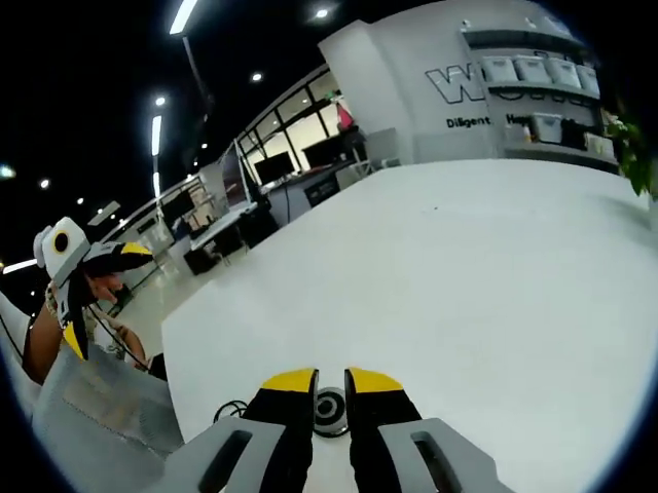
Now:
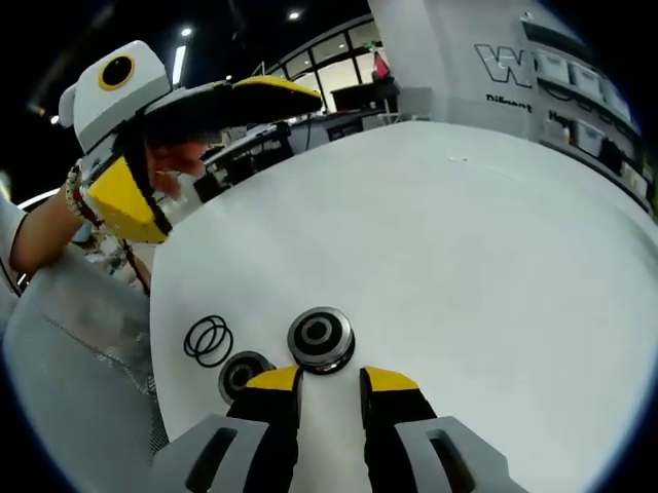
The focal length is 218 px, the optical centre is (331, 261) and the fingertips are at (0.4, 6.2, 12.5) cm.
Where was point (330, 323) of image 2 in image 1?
[335, 400]
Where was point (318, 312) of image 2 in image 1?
[325, 392]
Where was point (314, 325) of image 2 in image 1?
[323, 403]
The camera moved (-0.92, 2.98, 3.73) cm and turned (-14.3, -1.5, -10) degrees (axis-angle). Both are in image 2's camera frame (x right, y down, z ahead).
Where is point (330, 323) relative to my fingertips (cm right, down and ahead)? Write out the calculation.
In image 1: (335, 400)
Lens distortion: too large to triangulate
Estimated depth ≈ 13.1 cm
Right of the camera = (x - centre x) × depth / focal length = (330 - 331) × 13.1 / 218 = -0.1 cm
Down from the camera = (y - centre y) × depth / focal length = (323 - 261) × 13.1 / 218 = 3.7 cm
From the fingertips = (right, down, depth) - fingertips = (-0.1, 3.7, 13.1) - (0.4, 6.2, 12.5) = (-0.5, -2.5, 0.6) cm
Between the fingers? no
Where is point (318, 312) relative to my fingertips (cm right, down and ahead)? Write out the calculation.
In image 1: (325, 392)
Lens distortion: too large to triangulate
Estimated depth ≈ 13.9 cm
Right of the camera = (x - centre x) × depth / focal length = (318 - 331) × 13.9 / 218 = -0.8 cm
Down from the camera = (y - centre y) × depth / focal length = (312 - 261) × 13.9 / 218 = 3.3 cm
From the fingertips = (right, down, depth) - fingertips = (-0.8, 3.3, 13.9) - (0.4, 6.2, 12.5) = (-1.2, -2.9, 1.4) cm
Between the fingers? no
